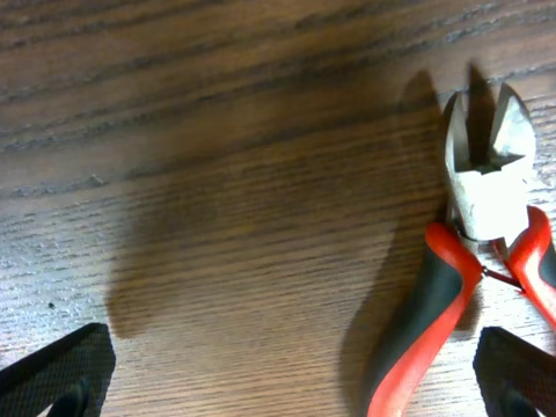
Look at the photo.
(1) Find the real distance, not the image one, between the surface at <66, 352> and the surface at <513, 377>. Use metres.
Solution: 0.094 m.
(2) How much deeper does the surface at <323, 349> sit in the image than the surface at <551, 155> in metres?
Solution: 0.027 m.
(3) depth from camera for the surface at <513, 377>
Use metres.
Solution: 0.077 m.
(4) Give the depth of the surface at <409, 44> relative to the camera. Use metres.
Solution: 0.068 m.
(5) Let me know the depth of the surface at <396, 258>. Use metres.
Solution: 0.089 m.
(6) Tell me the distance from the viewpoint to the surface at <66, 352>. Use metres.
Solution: 0.078 m.
